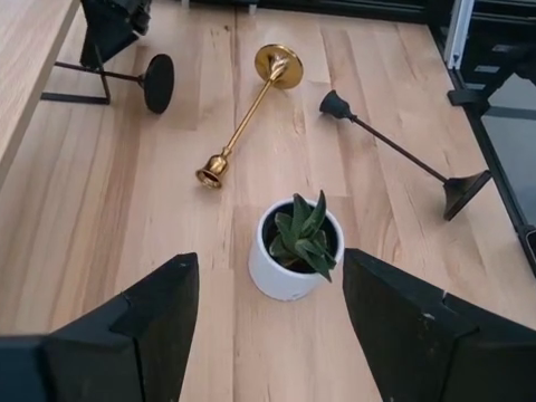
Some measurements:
**Question:** What lateral offset separates the gold holder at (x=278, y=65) from the gripper's fingertips?
[a] 3.6 cm to the right [b] 3.6 cm to the left
**Answer:** a

**Question:** Relative to the gripper, how far over to the left or right is the small white pot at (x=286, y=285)?
[a] 2.9 cm to the left [b] 2.9 cm to the right
**Answer:** b

**Question:** Report the distance the small white pot lies ahead of the fingertips along the gripper's heading.
[a] 17.6 cm [b] 28.5 cm
**Answer:** a

**Question:** what depth is the gold holder at
[a] 45.9 cm [b] 23.5 cm [c] 12.1 cm
**Answer:** a

**Question:** Operator here: in the gripper camera, should I jog up or down to aim at the gold holder?
[a] up [b] down
**Answer:** a

